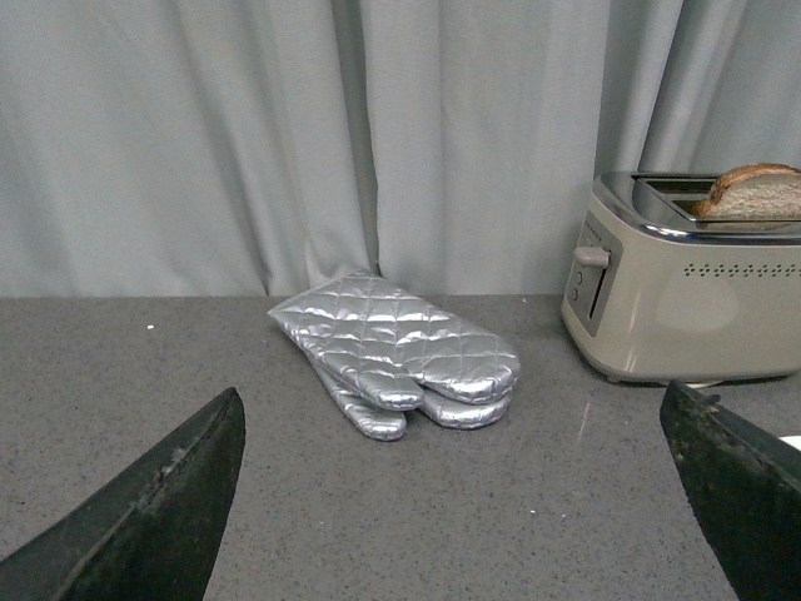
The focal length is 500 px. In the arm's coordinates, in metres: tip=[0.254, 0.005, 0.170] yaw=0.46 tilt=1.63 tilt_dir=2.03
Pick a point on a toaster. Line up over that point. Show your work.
Toaster: pixel (677, 294)
Where the gripper would land: below the image
Offset right in the image: about 0.255 m
Offset up in the image: about 0.332 m
Image right, in the arm's axes = (cos(yaw), sin(yaw)) = (cos(0.46), sin(0.46)) = (0.896, 0.444)
Image up, in the arm's axes = (-sin(yaw), cos(yaw)) = (-0.444, 0.896)
Move = offset right * image right + offset up * image up = 0.255 * (0.896, 0.444) + 0.332 * (-0.444, 0.896) = (0.081, 0.411) m
New position = tip + move = (0.254, 0.005) + (0.081, 0.411) = (0.335, 0.416) m
Distance to move = sqrt(0.081^2 + 0.411^2) = 0.419 m
Lined up to begin with (within 0.02 m)? 0.419 >= 0.02, so no
